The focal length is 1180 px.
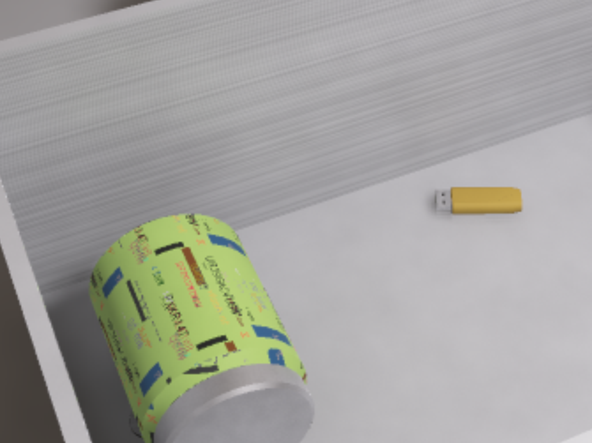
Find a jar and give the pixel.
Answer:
(200, 350)

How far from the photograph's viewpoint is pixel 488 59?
2.203ft

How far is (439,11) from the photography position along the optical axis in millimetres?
631

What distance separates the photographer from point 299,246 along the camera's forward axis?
68.0cm

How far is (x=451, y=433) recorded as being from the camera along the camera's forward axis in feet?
1.935

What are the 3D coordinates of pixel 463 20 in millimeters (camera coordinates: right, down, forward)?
(93, -111, 643)

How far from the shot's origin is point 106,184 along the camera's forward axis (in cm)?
62.8

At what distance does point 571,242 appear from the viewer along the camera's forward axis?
670mm

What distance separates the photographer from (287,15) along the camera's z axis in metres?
0.594

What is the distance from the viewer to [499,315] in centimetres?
63.8

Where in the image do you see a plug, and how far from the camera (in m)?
(479, 200), 0.684 m
